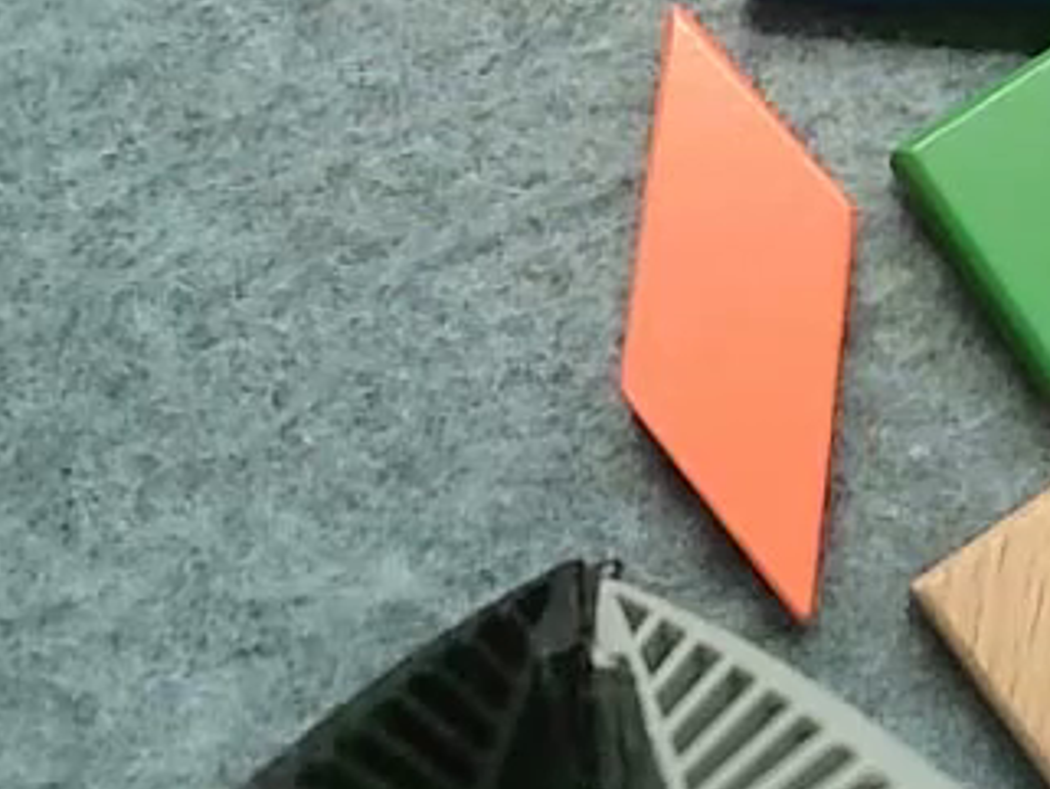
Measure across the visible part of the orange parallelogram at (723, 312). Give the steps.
Real size ≈ 2.6 cm
Edge pixels: (626, 302), (847, 326)
Apparent size = √((847 − 626)² + (326 − 302)²) = 222 px
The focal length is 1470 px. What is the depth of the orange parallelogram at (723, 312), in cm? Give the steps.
Depth = focal length × real size ÷ apparent size = 1470 × 2.6 ÷ 222 = 17.2 cm
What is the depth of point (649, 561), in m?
0.178
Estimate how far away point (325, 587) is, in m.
0.180
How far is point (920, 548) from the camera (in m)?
0.176
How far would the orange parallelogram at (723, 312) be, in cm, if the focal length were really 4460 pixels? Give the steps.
Depth = focal length × real size ÷ apparent size = 4460 × 2.6 ÷ 222 = 52.2 cm
